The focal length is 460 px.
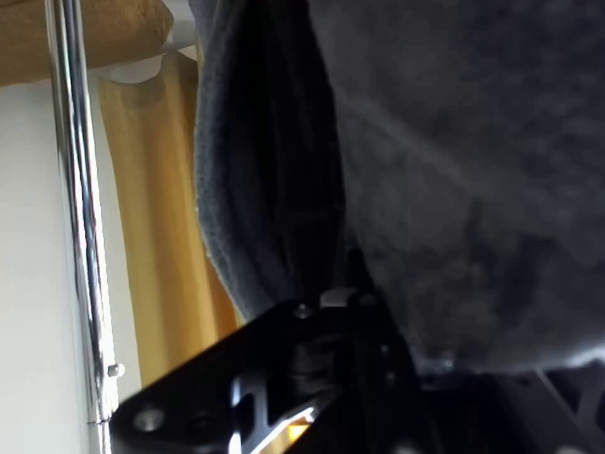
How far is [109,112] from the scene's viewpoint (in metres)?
1.185

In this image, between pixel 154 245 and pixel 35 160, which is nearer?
pixel 154 245

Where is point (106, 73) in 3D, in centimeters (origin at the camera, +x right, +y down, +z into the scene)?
(-52.2, -40.8, 121.9)

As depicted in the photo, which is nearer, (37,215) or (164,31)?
(164,31)

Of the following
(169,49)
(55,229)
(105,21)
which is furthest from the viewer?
(55,229)

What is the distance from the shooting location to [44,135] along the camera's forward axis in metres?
1.404

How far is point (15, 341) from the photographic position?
4.316ft

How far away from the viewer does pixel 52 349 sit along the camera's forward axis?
4.253ft

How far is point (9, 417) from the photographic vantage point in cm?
128.9

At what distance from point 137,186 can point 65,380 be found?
0.600m

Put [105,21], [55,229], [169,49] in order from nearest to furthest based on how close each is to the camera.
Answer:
[105,21] → [169,49] → [55,229]

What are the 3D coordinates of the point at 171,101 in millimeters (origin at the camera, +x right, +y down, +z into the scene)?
(-321, -307, 1128)

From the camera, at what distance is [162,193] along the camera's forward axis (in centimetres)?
113.9

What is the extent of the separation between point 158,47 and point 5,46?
1.094 feet

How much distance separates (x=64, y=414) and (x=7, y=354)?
251mm

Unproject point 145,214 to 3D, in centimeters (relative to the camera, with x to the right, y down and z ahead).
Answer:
(-39.2, -3.1, 114.6)

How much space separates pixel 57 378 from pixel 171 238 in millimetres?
570

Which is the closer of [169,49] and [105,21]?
[105,21]

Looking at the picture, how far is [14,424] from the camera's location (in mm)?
1284

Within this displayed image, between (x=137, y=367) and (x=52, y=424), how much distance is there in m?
0.294

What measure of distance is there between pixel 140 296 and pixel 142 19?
643 mm

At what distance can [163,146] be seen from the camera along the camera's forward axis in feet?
3.748

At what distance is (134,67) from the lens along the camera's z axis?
1.203 m
